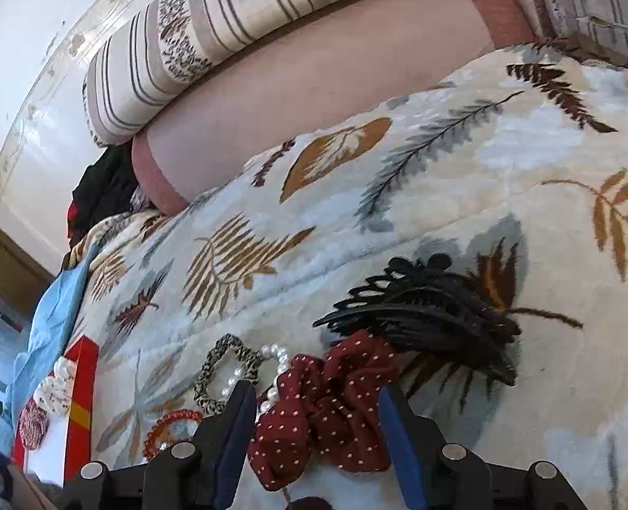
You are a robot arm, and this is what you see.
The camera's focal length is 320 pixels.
Q: Checking: how far is pixel (413, 327) from my camera right now in inches? Answer in a sentence.
A: The camera sees pixel (413, 327) at a depth of 5.8 inches.
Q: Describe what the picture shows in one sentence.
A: A gripper reaches toward hair accessories lying on a leaf-patterned bedspread, with a box holding more items at the left and a cushion and a striped roll behind.
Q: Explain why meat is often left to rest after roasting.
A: Resting lets the juices settle back through the meat, so it loses less of them when carved.
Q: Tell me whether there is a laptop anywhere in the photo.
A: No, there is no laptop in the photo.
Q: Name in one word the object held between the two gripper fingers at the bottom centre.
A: Scrunchie
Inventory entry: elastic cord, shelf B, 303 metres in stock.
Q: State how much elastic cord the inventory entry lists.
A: 303 metres
Q: Say how far pixel (56, 344) is from the maroon dotted scrunchie at (322, 430). Report lengths in inches. Answer in a sentence.
A: Going straight from pixel (56, 344) to the maroon dotted scrunchie at (322, 430) covers 25.1 inches.
Q: Is the maroon dotted scrunchie at (322, 430) in excess of 2 inches from the lens?
A: yes
